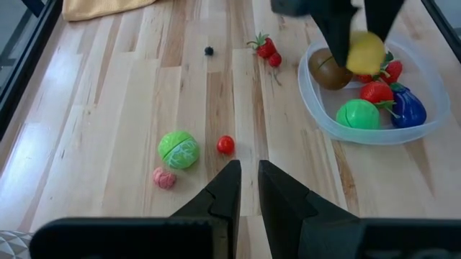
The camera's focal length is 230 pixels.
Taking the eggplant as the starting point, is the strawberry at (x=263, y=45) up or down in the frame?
up
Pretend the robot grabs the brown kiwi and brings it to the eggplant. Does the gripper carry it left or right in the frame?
right
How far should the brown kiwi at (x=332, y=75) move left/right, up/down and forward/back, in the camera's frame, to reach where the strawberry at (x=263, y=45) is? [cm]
8.6cm to the left / 6.3cm up / 6.0cm forward
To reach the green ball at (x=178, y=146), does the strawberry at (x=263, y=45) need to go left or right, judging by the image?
left
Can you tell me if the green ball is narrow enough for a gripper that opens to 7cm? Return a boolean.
true
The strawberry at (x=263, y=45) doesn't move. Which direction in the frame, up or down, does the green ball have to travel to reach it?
up
